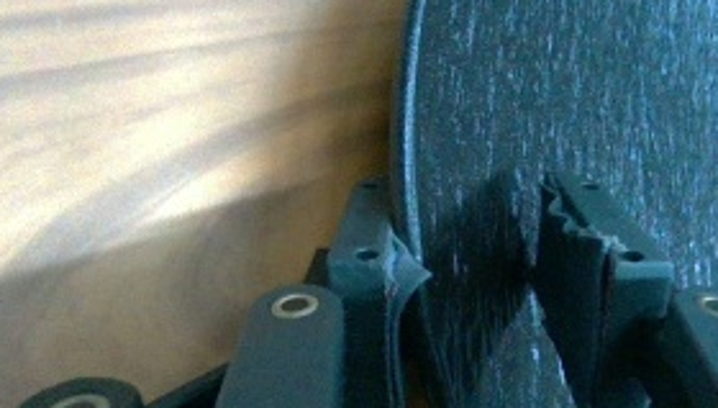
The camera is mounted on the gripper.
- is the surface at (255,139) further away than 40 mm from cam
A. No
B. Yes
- B.
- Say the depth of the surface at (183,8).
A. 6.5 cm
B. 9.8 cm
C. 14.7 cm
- B.
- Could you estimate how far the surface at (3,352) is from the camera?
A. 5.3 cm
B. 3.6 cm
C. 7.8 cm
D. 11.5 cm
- C.
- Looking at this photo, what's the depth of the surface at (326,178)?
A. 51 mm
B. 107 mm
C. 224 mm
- B.
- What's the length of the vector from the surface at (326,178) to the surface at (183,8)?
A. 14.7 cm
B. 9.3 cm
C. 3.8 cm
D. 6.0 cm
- C.
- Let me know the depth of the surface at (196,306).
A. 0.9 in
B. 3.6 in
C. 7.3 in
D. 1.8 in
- B.
